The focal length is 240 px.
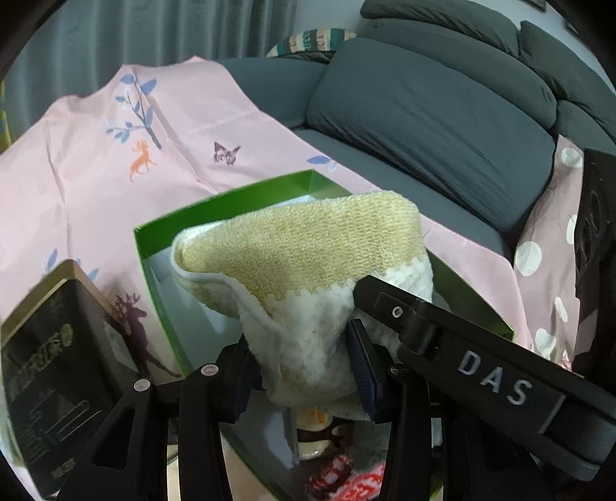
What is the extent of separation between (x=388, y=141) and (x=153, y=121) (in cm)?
48.7

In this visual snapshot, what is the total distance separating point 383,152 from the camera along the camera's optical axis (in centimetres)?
48.8

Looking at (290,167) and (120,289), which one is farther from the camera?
(290,167)

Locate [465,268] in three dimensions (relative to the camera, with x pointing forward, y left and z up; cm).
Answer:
(28.5, -23.0, -0.7)

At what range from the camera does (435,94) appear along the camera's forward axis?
0.386 metres

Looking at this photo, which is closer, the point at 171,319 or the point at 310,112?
the point at 171,319

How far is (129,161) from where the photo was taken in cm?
30.5

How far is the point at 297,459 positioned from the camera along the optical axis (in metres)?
0.112

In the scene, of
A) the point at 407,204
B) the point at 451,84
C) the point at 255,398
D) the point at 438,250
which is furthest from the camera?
the point at 451,84

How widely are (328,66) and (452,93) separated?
0.353 m

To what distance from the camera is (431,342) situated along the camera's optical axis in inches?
1.95

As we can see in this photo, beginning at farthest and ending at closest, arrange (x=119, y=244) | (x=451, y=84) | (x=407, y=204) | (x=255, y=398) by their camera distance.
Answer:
(x=451, y=84), (x=119, y=244), (x=255, y=398), (x=407, y=204)

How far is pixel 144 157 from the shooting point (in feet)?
1.030

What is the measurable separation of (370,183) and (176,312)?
0.359 meters

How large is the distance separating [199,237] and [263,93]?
0.566 metres

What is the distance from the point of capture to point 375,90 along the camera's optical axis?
1.466 ft

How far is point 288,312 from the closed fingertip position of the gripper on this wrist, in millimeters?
30

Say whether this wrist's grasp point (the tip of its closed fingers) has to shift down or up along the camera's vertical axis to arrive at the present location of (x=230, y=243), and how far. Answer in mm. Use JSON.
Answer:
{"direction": "up", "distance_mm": 45}

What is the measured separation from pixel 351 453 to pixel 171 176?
40.6 centimetres

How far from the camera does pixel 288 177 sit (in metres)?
0.239

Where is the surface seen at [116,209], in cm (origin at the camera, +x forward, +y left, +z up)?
(26.7, 28.3, 8.2)

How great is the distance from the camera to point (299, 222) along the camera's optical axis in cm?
12.1

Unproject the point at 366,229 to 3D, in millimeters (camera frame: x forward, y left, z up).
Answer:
(118, -31, 18)

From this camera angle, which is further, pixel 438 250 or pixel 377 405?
pixel 438 250

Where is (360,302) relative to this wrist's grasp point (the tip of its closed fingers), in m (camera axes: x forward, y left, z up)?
(-0.025, -0.025, 0.017)

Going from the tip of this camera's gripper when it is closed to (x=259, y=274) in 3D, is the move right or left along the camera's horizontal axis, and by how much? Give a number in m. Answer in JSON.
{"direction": "left", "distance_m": 0.022}

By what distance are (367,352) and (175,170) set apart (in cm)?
38.2
